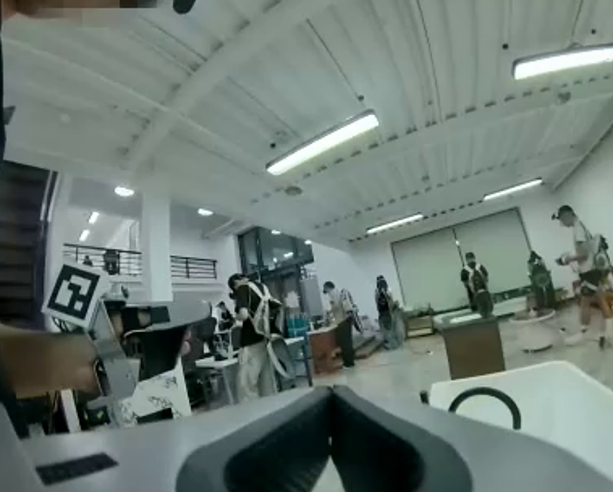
Checking: how far is the spot at pixel (x=448, y=350) from the spot at pixel (x=199, y=157) (meters)?
3.1 m.
I want the one farther from the camera, the spot at pixel (x=463, y=185) or the spot at pixel (x=156, y=122).
The spot at pixel (x=463, y=185).
distance the spot at pixel (x=156, y=122) and the spot at pixel (x=452, y=327)
Report lengths in meters.
3.0 m.
